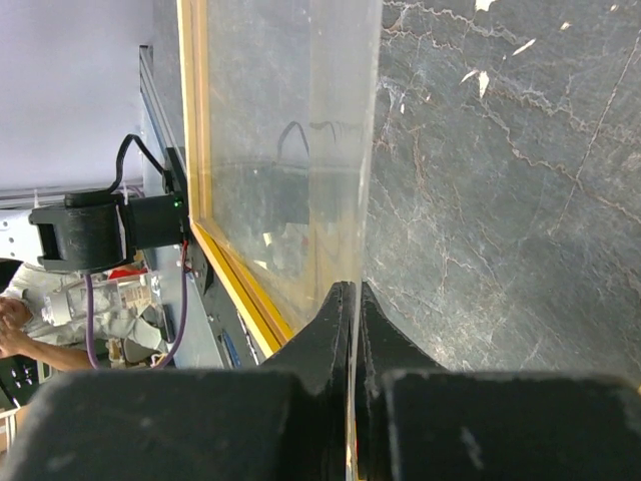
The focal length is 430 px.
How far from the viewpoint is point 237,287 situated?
1.226 feet

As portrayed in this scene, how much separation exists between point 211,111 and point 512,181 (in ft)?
1.095

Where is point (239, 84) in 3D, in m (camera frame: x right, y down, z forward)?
(-0.061, -0.119, 0.336)

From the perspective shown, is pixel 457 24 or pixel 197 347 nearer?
pixel 457 24

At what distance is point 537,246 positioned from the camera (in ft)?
0.426

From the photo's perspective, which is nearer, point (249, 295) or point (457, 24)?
point (457, 24)

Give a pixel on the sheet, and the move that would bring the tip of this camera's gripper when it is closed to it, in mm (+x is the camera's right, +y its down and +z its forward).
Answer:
[284, 149], offset (-33, -76, 133)

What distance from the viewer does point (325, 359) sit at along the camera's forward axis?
81mm

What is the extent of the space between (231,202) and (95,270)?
0.190 m

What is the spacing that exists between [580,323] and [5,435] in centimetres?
393.1

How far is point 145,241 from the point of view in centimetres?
52.0

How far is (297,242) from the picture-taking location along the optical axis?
287mm

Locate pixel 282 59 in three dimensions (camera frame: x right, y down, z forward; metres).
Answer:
(-0.022, -0.109, 0.263)

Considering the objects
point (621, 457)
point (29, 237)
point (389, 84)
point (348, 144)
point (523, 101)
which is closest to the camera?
point (621, 457)

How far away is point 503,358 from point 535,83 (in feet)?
0.303

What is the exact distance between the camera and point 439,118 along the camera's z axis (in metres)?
0.158

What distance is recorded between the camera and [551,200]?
123 mm

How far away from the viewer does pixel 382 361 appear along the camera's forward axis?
79 millimetres
